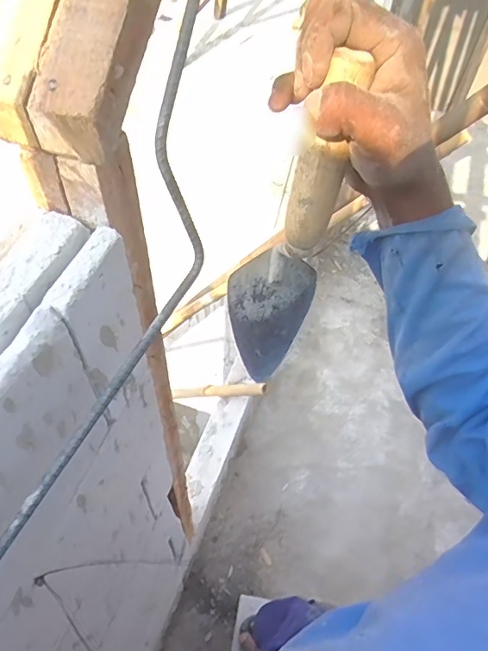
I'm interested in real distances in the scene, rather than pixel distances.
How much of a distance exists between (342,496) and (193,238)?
4.607 feet

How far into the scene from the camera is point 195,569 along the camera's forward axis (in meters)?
1.42

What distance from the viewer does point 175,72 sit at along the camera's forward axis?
318 mm

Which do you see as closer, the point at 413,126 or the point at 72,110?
the point at 413,126

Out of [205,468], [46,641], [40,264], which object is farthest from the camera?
[205,468]

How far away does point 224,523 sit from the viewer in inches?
58.35

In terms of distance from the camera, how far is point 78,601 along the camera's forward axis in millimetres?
542

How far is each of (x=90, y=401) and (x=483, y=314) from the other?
0.31 m

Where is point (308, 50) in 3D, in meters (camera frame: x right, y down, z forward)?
(0.032, -0.139, 0.243)

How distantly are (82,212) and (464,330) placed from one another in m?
0.29

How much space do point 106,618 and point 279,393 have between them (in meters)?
1.23

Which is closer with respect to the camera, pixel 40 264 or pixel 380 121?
pixel 380 121

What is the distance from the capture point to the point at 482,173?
2.16 m

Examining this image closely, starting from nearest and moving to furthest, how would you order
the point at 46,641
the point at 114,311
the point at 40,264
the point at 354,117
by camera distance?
the point at 354,117
the point at 40,264
the point at 114,311
the point at 46,641

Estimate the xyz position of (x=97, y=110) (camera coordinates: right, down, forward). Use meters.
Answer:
(-0.092, -0.135, 0.304)

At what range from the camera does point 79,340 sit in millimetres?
360

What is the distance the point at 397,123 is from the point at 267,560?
1.44 metres

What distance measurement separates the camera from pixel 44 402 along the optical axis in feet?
1.12

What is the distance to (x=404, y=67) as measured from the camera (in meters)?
0.24

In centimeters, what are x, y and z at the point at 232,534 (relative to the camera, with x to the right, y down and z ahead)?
(-3.6, 63.6, 146.8)

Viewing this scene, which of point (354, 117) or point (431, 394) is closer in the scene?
point (354, 117)

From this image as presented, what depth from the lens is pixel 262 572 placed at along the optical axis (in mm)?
1414

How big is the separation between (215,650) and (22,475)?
1278 mm
